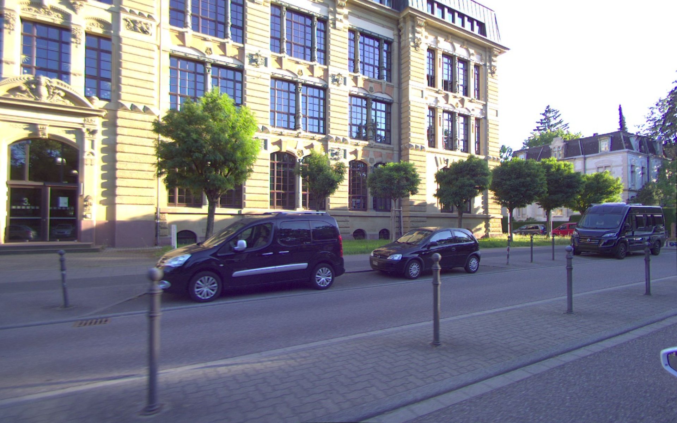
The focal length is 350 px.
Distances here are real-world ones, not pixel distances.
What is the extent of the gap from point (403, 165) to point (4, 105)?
18282 millimetres

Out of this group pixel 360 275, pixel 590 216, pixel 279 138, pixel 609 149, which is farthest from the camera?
pixel 609 149

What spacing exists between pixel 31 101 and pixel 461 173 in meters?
22.1

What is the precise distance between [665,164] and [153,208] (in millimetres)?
56963

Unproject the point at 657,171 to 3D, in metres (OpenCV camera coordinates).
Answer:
(40.51, -5.27, 44.42)

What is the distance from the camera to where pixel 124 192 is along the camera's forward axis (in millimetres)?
16989

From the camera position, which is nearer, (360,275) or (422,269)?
(360,275)

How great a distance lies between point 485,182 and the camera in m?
21.0

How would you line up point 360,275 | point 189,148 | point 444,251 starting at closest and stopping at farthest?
point 360,275
point 444,251
point 189,148

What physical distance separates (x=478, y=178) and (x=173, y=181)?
1657cm

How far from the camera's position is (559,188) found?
83.8 feet

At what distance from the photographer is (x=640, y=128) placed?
54.2 meters

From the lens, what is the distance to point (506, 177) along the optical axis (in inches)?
930

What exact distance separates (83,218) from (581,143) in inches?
2201

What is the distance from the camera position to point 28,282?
7941 mm

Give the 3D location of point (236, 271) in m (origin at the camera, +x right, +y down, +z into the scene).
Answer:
(-2.23, 1.16, 7.36)

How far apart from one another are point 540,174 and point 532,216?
33.3m

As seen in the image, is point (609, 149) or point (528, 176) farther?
point (609, 149)

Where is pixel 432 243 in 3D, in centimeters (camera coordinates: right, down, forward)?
(278, 85, 1057)

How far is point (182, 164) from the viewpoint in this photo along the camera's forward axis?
13.1 meters

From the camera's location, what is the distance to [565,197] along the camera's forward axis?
1011 inches

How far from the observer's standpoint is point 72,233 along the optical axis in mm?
16462

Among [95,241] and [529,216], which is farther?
[529,216]
